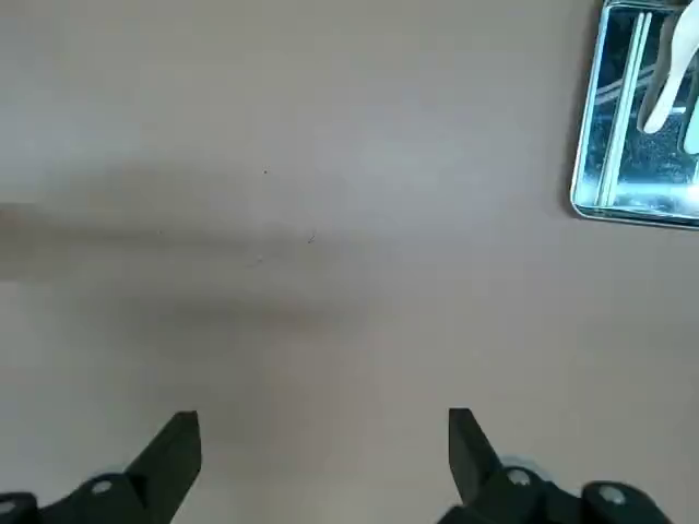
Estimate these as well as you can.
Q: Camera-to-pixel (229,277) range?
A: 21.6in
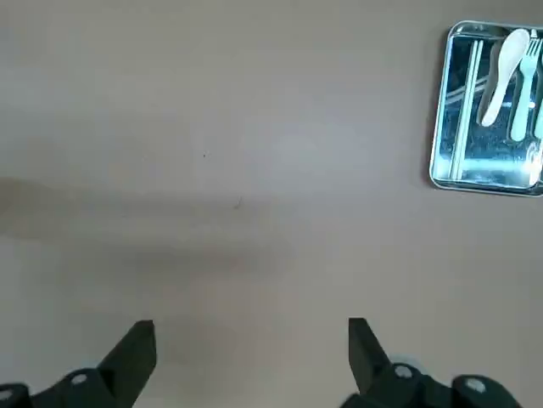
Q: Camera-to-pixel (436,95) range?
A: 21.5in
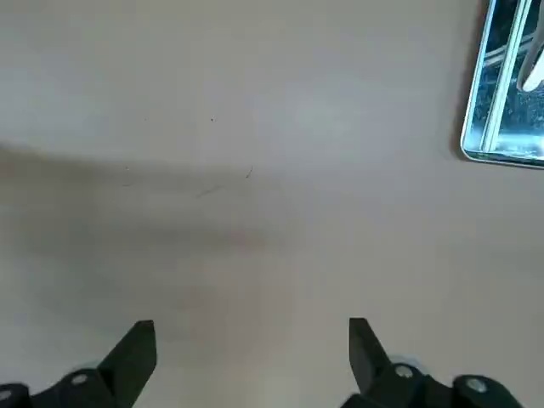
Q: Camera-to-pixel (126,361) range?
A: 4.4in
